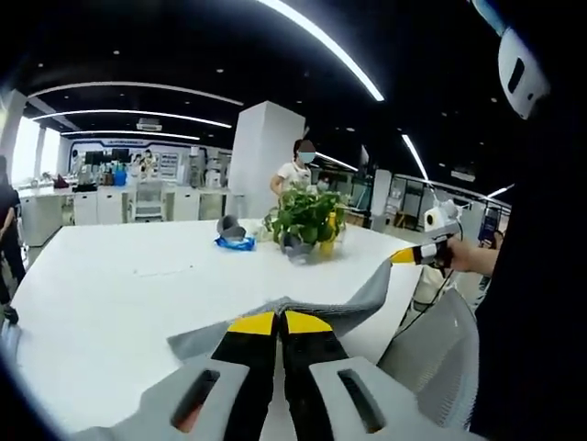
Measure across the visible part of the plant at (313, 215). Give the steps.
Actual span ≈ 36.5 cm
Opposite edges: (269, 212), (343, 218)
Span in pixels = √((343 - 269)² + (218 - 212)²) = 74 px
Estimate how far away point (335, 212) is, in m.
0.88
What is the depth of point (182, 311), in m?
0.37
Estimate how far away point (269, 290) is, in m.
0.55
